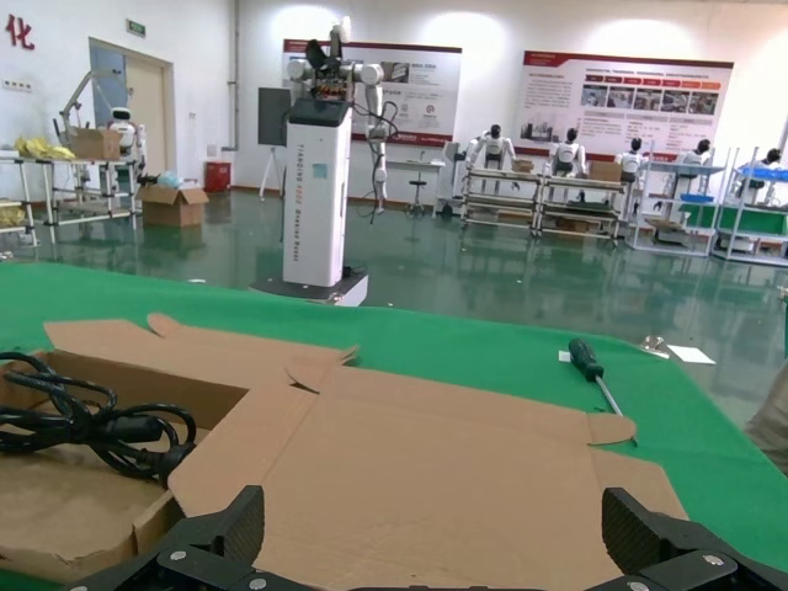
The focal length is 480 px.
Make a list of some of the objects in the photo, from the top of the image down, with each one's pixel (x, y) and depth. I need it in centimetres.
wall poster: [422, 81]; 650.3 cm
white humanoid robot: [326, 90]; 259.5 cm
wall poster: [611, 101]; 612.3 cm
brown cardboard box: [86, 143]; 461.3 cm
white humanoid robot: [496, 147]; 607.8 cm
white humanoid robot: [569, 158]; 597.6 cm
white humanoid robot: [632, 161]; 572.2 cm
brown cardboard box: [518, 165]; 613.5 cm
brown cardboard box: [600, 170]; 586.8 cm
red box: [217, 179]; 711.1 cm
white humanoid robot: [750, 192]; 518.1 cm
metal workbench: [81, 205]; 489.1 cm
brown cardboard box: [161, 206]; 529.0 cm
metal workbench: [28, 228]; 415.7 cm
green screwdriver: [582, 357]; 65.6 cm
black power cable: [107, 430]; 37.7 cm
open cardboard box: [368, 478]; 33.6 cm
brown cardboard box: [65, 515]; 33.8 cm

